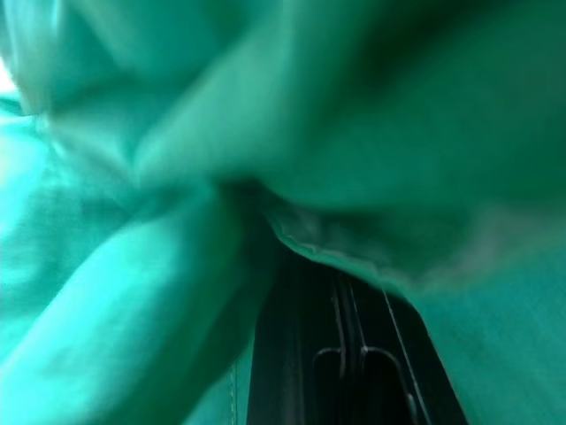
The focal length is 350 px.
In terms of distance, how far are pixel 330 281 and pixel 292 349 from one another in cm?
1.4

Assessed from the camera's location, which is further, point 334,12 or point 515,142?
point 515,142

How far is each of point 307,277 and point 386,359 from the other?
0.02m

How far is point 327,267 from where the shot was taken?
6.5cm

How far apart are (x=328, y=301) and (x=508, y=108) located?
2.23 inches

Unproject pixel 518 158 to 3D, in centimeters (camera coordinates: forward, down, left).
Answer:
(8.3, -1.3, -5.7)

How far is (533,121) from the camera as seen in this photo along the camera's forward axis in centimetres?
7.4

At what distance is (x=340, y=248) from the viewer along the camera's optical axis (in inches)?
2.60

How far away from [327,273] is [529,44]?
5.2 cm

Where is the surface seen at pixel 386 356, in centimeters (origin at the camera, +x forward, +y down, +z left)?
(5.7, 2.4, -1.7)

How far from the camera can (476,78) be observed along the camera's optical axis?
0.06 meters

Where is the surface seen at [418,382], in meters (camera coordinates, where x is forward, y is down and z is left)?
(0.055, 0.027, -0.022)

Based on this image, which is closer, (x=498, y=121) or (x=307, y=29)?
(x=307, y=29)

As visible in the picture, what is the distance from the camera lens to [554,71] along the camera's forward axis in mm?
60

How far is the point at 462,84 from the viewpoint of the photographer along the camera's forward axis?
0.07 meters

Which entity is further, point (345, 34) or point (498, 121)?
point (498, 121)

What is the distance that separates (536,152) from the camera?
0.263 feet

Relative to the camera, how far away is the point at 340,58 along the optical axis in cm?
5.8

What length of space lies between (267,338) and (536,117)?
0.236ft

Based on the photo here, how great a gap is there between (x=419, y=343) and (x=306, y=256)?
0.03 meters

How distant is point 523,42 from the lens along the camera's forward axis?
0.186 feet
